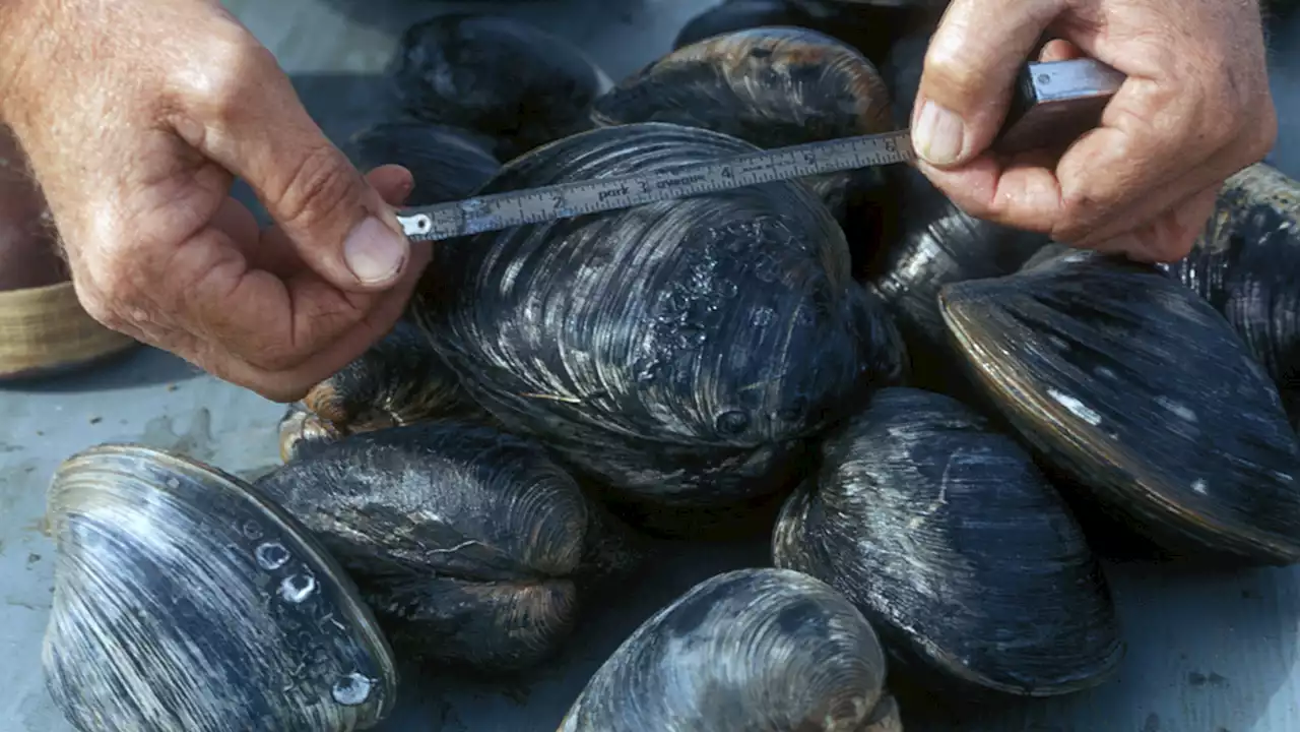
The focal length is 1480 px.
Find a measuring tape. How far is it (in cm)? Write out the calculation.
Location: (1027, 126)
Opposite edges: (408, 231), (1115, 90)
Span in pixels = sqrt((1115 - 408)^2 + (231 - 90)^2) = 721 px
True span: about 19.5 cm
Distance from the camera = focal length * true span / span in pixels = 1480 * 19.5 / 721 = 40.0 cm
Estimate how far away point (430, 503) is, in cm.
38.9
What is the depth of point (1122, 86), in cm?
37.3
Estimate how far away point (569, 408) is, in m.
0.400
